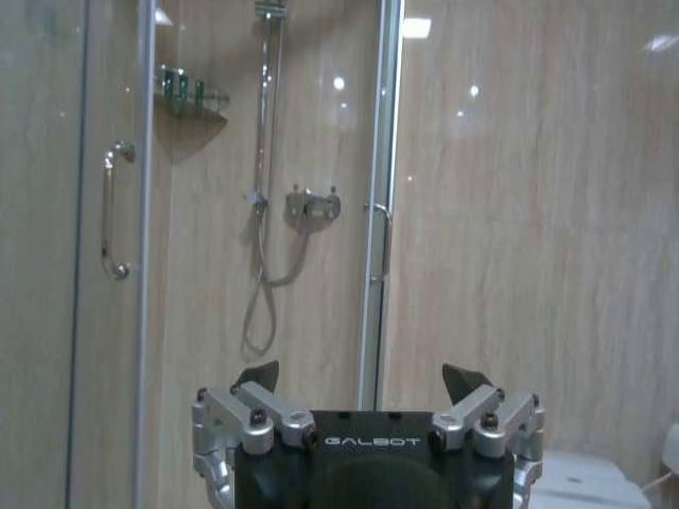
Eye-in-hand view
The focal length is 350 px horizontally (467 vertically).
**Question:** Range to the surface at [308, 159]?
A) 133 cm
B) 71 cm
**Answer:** A

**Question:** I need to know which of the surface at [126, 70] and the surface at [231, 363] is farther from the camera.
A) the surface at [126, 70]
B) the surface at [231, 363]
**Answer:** B

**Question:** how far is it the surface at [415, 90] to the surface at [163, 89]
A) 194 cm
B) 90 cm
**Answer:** B

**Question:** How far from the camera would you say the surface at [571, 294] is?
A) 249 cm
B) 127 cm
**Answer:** B

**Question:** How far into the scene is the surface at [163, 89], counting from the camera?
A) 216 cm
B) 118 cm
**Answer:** B

